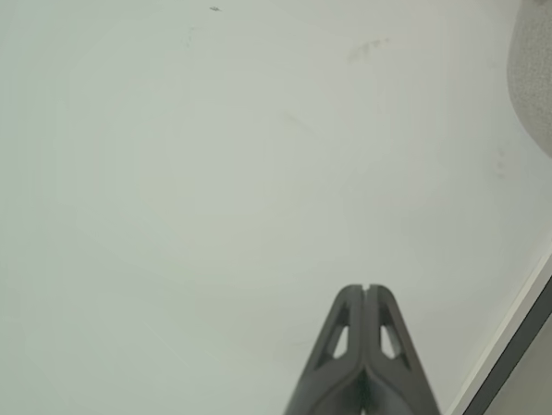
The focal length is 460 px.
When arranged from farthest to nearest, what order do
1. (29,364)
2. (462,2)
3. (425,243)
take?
(29,364), (425,243), (462,2)

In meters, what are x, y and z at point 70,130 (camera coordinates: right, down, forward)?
(-0.237, -0.088, 0.599)

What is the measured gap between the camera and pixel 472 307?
65.7cm

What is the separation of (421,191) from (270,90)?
9.09 inches

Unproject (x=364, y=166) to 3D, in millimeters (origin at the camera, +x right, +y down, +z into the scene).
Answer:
(115, -55, 588)

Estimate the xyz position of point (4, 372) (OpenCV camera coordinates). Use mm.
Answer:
(-416, 256, 743)

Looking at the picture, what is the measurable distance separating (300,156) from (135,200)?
0.722 feet

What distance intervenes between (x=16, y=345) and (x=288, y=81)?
0.56 meters

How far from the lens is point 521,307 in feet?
2.11

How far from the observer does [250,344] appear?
70.3 cm

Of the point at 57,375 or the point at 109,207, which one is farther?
the point at 57,375

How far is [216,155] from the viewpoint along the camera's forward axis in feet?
1.96

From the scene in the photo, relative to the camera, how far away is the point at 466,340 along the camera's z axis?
0.68 meters

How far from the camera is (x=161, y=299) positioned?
681 mm

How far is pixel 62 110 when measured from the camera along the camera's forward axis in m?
0.59

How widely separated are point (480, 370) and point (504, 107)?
1.445 feet

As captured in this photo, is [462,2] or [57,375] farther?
[57,375]

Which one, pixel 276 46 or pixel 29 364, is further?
pixel 29 364

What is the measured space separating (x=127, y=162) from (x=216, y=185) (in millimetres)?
108

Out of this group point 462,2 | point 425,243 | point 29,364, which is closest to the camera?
point 462,2

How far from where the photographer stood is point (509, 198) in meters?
0.59

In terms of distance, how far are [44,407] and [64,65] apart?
0.54 metres

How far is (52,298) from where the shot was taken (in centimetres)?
68.9
